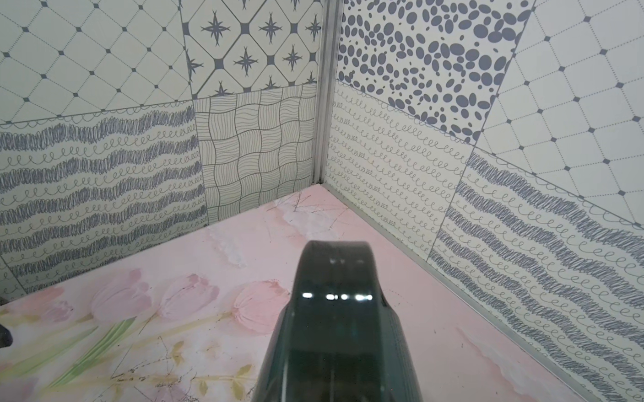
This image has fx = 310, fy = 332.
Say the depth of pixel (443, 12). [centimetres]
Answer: 53.3 cm
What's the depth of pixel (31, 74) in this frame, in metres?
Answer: 0.447 m
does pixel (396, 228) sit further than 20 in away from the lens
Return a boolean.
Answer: true
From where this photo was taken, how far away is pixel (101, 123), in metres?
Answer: 0.528 m
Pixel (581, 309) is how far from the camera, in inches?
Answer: 19.0 in
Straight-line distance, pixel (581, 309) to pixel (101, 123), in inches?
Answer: 33.1 in
